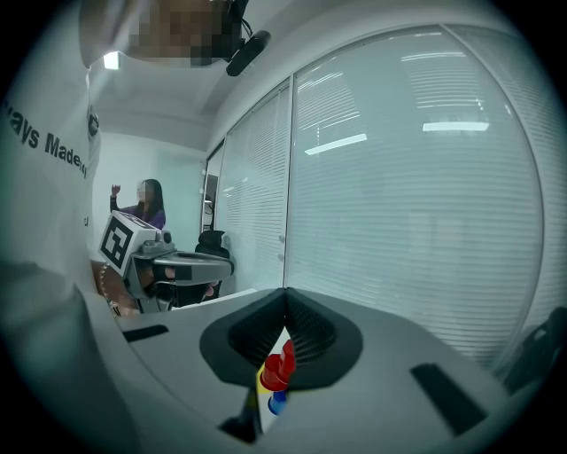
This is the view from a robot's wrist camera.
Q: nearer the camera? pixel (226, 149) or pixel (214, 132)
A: pixel (226, 149)
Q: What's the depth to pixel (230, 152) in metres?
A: 1.26m
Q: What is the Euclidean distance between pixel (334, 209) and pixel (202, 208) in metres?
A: 2.16m
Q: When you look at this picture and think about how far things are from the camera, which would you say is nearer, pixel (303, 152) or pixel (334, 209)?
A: pixel (334, 209)
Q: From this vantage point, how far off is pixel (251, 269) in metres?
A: 0.90m
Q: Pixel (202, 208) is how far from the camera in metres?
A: 2.00m
